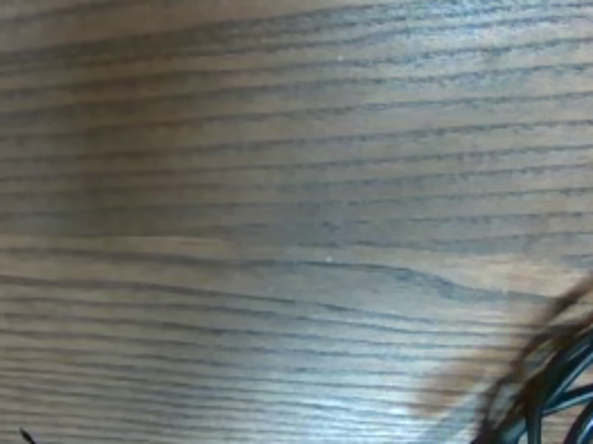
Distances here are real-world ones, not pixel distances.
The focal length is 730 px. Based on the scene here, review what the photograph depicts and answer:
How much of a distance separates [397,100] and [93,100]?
0.083m

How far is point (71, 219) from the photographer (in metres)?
0.217

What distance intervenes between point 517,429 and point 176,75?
15.2cm

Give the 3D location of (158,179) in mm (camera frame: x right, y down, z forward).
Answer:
(-38, -12, 213)

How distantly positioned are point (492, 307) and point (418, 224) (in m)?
0.037

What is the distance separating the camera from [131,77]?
204 mm

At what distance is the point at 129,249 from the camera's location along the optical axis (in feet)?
0.720

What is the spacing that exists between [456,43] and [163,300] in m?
0.113

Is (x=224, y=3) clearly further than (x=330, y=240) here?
No

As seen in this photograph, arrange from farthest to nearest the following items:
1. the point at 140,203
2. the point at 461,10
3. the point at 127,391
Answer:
the point at 127,391, the point at 140,203, the point at 461,10

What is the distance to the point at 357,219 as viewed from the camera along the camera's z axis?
0.703 feet

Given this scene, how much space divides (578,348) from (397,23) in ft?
0.375

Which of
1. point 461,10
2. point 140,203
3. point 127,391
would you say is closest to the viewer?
point 461,10

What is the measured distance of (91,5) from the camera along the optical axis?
0.650 ft

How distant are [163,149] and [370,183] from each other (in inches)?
2.32

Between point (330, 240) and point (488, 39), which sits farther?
point (330, 240)

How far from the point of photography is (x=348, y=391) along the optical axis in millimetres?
233

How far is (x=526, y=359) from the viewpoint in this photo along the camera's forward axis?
22.8 centimetres

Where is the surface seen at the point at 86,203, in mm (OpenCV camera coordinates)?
(-59, -5, 216)

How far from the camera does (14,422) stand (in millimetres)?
240

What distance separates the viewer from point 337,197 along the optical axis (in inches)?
8.37

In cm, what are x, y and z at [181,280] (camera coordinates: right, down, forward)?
(-3.4, 1.8, 22.2)

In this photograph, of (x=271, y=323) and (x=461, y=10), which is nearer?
(x=461, y=10)
